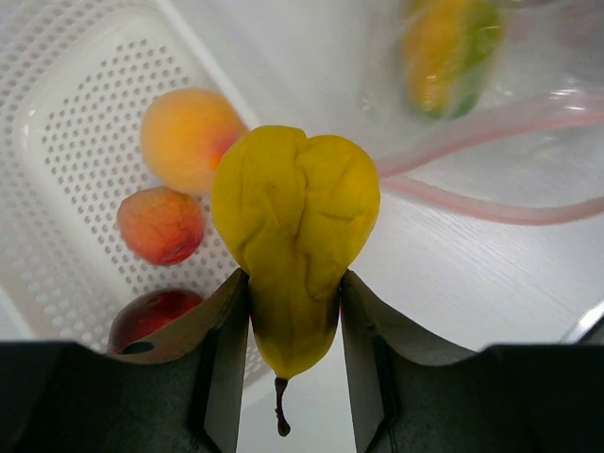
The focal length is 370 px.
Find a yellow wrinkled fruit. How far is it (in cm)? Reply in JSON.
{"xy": [294, 217], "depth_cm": 11.6}
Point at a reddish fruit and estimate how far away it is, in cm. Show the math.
Position in the image: (160, 225)
Endpoints: (121, 236), (203, 216)
Apparent size = √((203 - 121)² + (236 - 216)²) = 84 px
Actual size ≈ 6.3 cm
Depth = focal length × actual size / apparent size = 370 × 6.3 / 84 = 27.8 cm
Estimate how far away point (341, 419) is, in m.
0.324
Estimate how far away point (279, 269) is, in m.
0.122
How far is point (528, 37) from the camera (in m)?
0.274
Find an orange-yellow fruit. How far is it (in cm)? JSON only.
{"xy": [189, 132], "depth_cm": 24.3}
